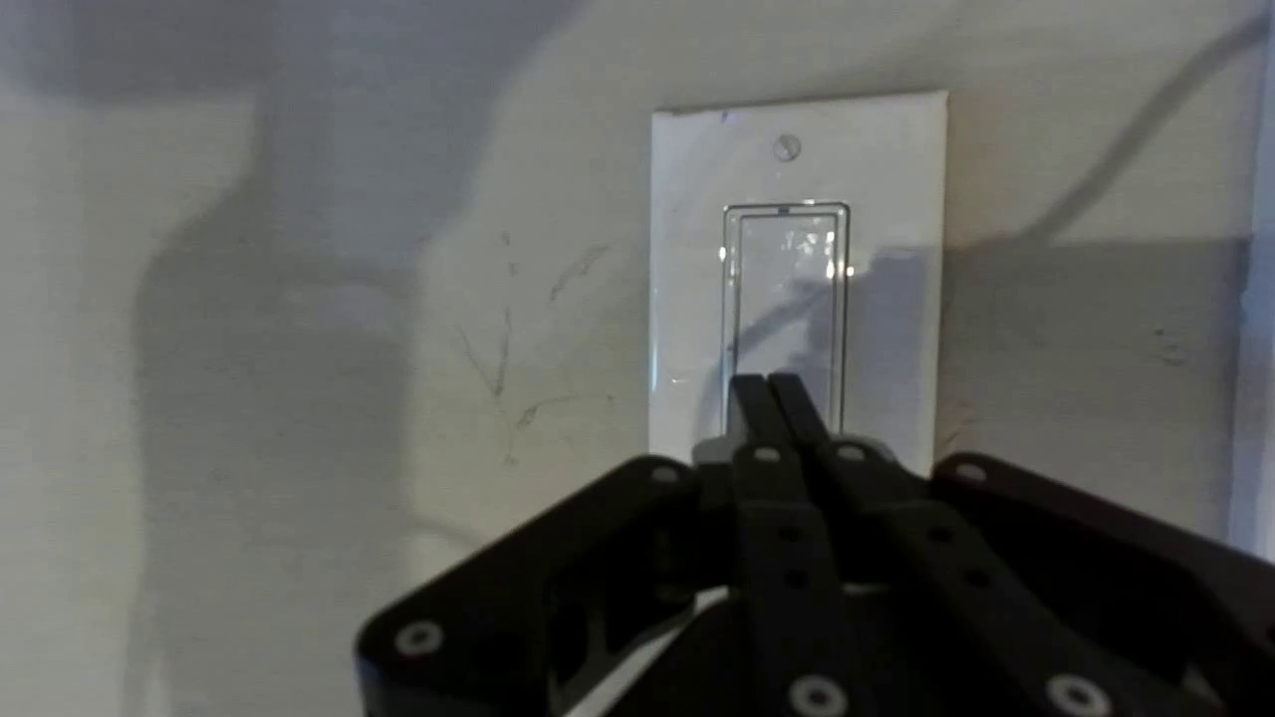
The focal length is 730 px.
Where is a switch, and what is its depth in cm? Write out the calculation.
Position in the image: (797, 169)
Opposite edges: (649, 275), (941, 280)
Apparent span = sqrt((941 - 649)**2 + (280 - 275)**2) = 292 px
True span ~ 7.9 cm
Distance from the camera = focal length * true span / apparent span = 730 * 7.9 / 292 = 19.8 cm
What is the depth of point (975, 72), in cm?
18.5
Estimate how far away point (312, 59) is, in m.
0.25
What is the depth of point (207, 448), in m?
0.28
